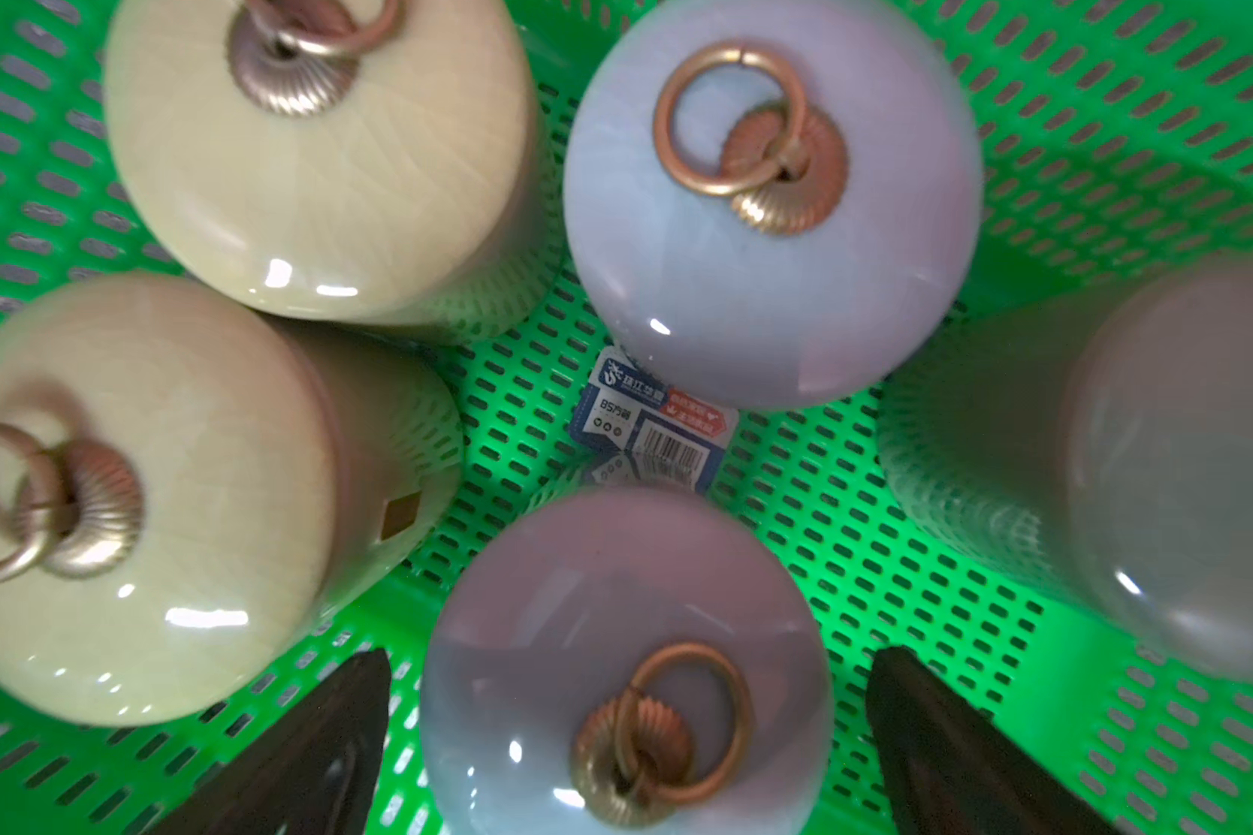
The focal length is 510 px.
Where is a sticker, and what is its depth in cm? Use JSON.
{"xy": [648, 420], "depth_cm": 18.2}
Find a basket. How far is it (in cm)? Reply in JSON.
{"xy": [924, 576], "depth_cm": 18.2}
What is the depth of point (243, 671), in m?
0.09
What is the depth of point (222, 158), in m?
0.09
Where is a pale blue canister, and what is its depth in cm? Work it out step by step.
Position in the image: (574, 576)
Endpoints: (424, 667), (828, 667)
Size in pixels = 828 - 424 = 404 px
Actual size: about 7.7 cm
Distance = focal length * actual size / size in pixels = 510 * 7.7 / 404 = 9.7 cm
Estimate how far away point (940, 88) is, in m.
0.09
